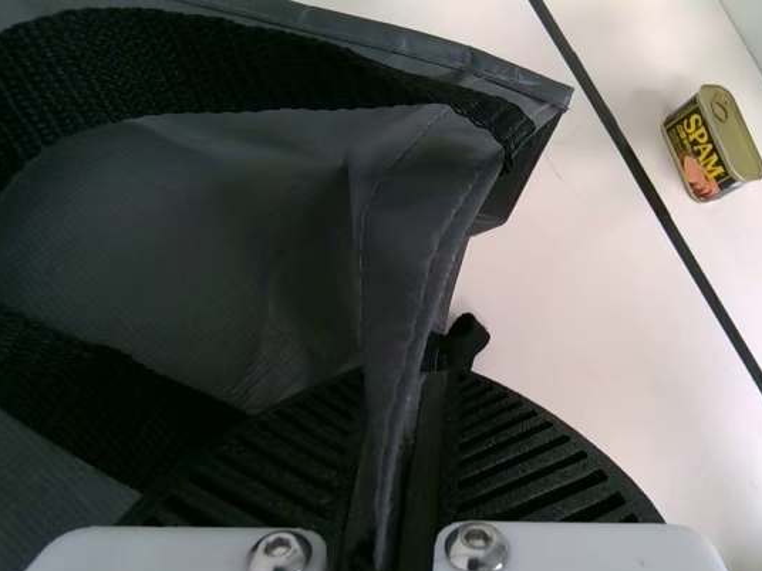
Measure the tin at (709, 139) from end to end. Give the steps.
Physical size ~ 8.4 cm
Opposite edges: (691, 100), (732, 191)
Size in pixels = sqrt((732 - 691)**2 + (191 - 100)**2) = 100 px
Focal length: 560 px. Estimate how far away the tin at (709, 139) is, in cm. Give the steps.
Depth = focal length * physical size / size in pixels = 560 * 8.4 / 100 = 47.0 cm
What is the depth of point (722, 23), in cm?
60.0
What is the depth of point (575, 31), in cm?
47.8
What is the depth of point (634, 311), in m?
0.418
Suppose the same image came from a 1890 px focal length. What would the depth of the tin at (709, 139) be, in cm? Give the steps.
Depth = focal length * physical size / size in pixels = 1890 * 8.4 / 100 = 158.8 cm
